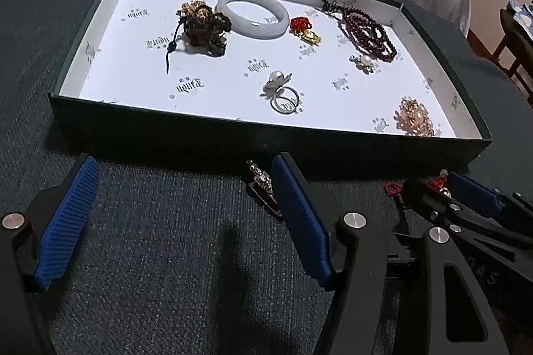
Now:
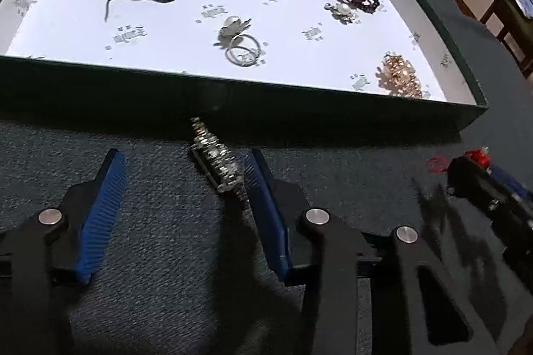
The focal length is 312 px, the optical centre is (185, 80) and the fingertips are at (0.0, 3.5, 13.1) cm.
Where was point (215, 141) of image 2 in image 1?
[267, 178]
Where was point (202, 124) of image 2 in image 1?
[256, 165]
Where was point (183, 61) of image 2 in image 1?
[236, 108]
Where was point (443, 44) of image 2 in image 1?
[453, 87]
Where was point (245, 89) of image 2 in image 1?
[288, 133]
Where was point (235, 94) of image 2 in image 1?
[280, 138]
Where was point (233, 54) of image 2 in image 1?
[277, 104]
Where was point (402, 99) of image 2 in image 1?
[417, 138]
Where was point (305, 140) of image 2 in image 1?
[336, 175]
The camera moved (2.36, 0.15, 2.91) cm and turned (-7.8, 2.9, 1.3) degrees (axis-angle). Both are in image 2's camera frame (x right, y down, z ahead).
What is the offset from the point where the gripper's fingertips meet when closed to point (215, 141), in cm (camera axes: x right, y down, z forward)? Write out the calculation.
Same point in image 1: (267, 178)
Lens distortion: too large to triangulate
Depth by eye ≈ 13.4 cm
Right of the camera = (x − centre x) × depth / focal length = (215 − 185) × 13.4 / 312 = 1.3 cm
Down from the camera = (y − centre y) × depth / focal length = (141 − 80) × 13.4 / 312 = 2.6 cm
Offset = (right, down, depth) − fingertips = (1.3, 2.6, 13.4) − (0.0, 3.5, 13.1) = (1.3, -0.9, 0.3) cm
Would the fingertips close on that exact spot? maybe
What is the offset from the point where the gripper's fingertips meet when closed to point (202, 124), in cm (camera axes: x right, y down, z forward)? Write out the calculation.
Same point in image 1: (256, 165)
Lens distortion: too large to triangulate
Depth by eye ≈ 13.7 cm
Right of the camera = (x − centre x) × depth / focal length = (202 − 185) × 13.7 / 312 = 0.7 cm
Down from the camera = (y − centre y) × depth / focal length = (124 − 80) × 13.7 / 312 = 1.9 cm
Offset = (right, down, depth) − fingertips = (0.7, 1.9, 13.7) − (0.0, 3.5, 13.1) = (0.7, -1.6, 0.6) cm
Would the fingertips close on that exact spot? maybe
